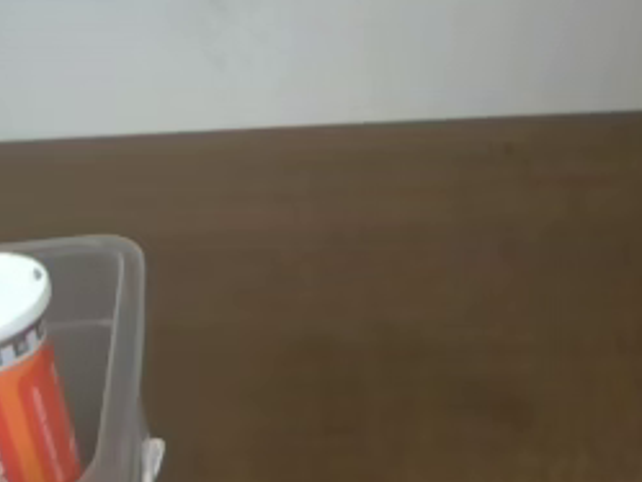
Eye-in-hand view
Where along the depth axis is point column 68, row 143, counting from the camera, in centimetres? A rough figure will do. Format: JSON
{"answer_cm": 63}

Give me the range from the camera to point column 537, row 37. In centimetres, please. A rough figure will do. Format: JSON
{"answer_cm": 59}

how much farther is point column 449, row 19 compared to point column 179, row 457
In centimetres, please. A rough figure will do. Format: JSON
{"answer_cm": 24}

How far back from the lens is point column 467, row 442, in centimetres? A rough figure will do. Format: JSON
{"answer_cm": 35}

Is point column 421, row 480 farther from the camera than point column 114, row 94, or is it the other way around? Format: JSON
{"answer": "point column 114, row 94"}

In three-dimensional space, how far apart are point column 421, row 480 and point column 68, row 143, in centimetres? A rough figure will do. Format: JSON
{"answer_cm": 41}

